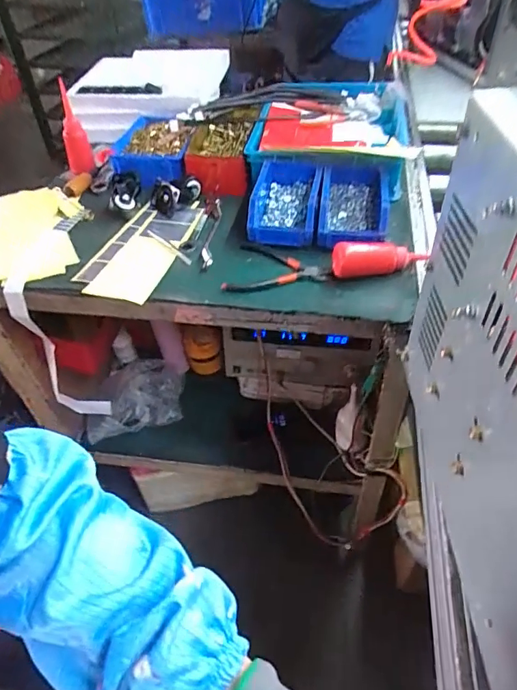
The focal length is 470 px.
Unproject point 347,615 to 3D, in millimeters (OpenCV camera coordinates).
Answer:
(221, 675, 1169)

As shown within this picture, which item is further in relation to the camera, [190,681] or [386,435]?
[386,435]

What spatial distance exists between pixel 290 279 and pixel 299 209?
172mm

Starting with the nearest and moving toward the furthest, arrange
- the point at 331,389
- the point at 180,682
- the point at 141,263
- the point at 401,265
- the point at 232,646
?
the point at 180,682
the point at 232,646
the point at 401,265
the point at 141,263
the point at 331,389

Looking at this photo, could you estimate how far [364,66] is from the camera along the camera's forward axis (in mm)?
1142

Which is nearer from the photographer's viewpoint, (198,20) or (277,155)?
(277,155)

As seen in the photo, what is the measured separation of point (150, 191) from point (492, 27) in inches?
36.75

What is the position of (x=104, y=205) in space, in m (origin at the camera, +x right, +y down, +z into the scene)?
(-0.288, -0.261, 0.878)

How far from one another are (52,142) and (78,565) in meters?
2.719

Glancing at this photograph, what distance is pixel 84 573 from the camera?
284 mm

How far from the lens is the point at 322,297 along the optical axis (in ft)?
2.118

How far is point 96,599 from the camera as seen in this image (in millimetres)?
277

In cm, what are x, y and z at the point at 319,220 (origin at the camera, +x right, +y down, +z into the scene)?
(9.2, -18.7, 70.1)

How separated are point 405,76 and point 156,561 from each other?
4.341ft

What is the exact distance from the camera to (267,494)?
4.121 ft

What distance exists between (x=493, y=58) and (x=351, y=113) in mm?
500

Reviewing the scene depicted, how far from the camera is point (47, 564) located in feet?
0.946

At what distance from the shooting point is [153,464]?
99.0cm

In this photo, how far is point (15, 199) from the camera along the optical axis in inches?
33.90

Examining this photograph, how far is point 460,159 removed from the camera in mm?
379

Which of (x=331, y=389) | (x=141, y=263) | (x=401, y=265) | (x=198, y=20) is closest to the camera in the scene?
(x=401, y=265)

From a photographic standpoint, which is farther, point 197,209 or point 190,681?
point 197,209

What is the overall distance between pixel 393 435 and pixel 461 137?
0.510m
